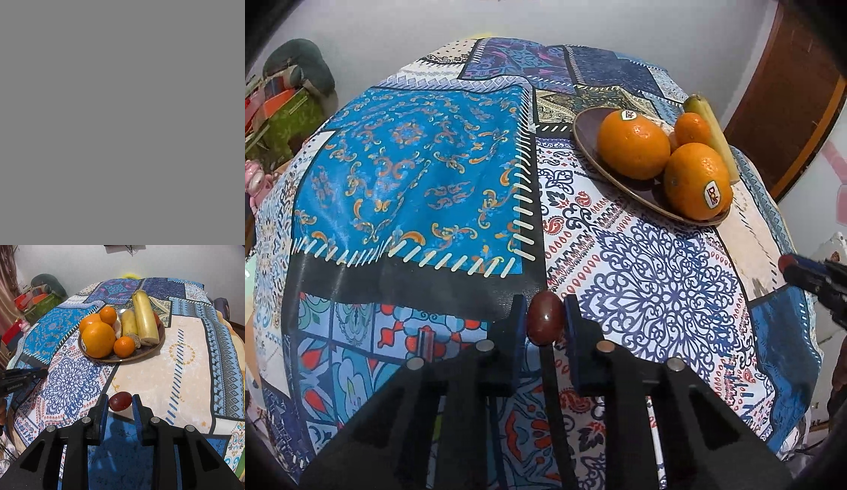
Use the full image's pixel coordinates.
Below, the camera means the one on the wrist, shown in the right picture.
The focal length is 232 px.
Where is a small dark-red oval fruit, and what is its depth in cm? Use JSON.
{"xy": [544, 318], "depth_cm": 11.0}
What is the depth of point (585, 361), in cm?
7.3
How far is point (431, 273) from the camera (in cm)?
12.0
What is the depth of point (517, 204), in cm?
15.5
